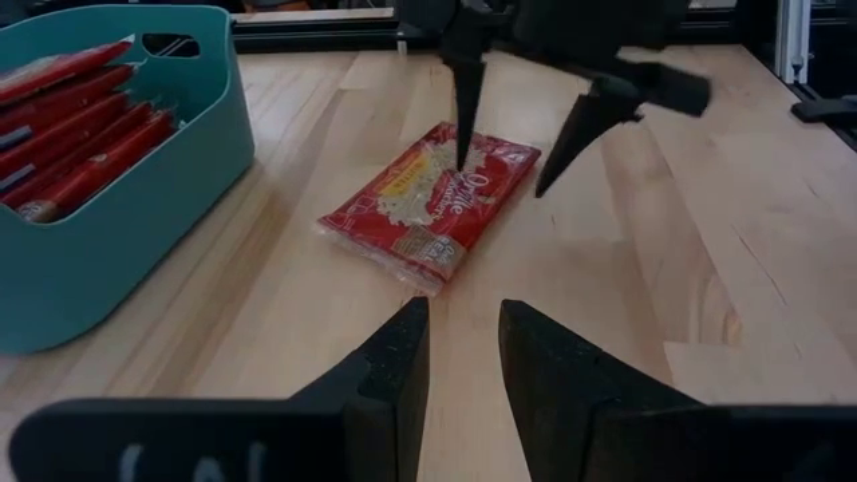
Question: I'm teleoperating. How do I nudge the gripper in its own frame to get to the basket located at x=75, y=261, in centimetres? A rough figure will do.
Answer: left 21 cm, down 3 cm and forward 12 cm

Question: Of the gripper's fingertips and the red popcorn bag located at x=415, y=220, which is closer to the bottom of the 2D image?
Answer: the gripper's fingertips

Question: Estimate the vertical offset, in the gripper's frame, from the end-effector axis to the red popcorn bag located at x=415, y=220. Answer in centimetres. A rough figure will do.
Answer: down 3 cm

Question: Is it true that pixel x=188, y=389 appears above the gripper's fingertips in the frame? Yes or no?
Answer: no

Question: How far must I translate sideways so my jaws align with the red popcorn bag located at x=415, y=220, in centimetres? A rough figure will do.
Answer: left 2 cm

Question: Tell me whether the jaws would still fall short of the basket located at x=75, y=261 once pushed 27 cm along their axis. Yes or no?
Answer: no

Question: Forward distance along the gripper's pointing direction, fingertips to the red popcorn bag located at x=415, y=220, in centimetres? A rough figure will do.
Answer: 19 cm

